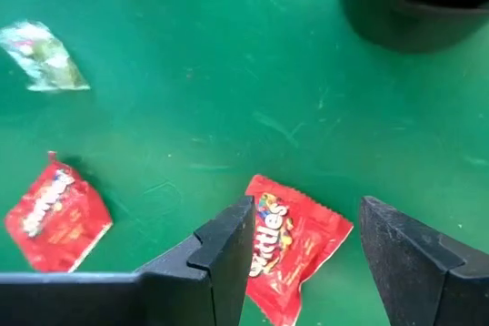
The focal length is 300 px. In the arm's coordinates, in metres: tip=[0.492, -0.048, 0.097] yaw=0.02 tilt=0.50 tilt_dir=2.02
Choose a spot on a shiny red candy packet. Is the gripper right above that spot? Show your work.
Shiny red candy packet: pixel (58, 222)
Where the gripper would land: (333, 201)
Gap right in the picture: about -0.206 m
Gap up in the picture: about -0.018 m
Picture right, in the arm's axes = (cos(yaw), sin(yaw)) = (cos(0.02), sin(0.02)) = (1.000, 0.020)
Picture up, in the arm's axes = (-sin(yaw), cos(yaw)) = (-0.020, 1.000)
Move = gap right * picture right + gap up * picture up = -0.206 * (1.000, 0.020) + (-0.018) * (-0.020, 1.000) = (-0.206, -0.022) m
New position = tip + move = (0.492, -0.048) + (-0.206, -0.022) = (0.286, -0.070) m
Length of the move = sqrt((-0.206)^2 + (-0.022)^2) = 0.207 m
Lined up (within 0.02 m)? 0.207 >= 0.02, so no
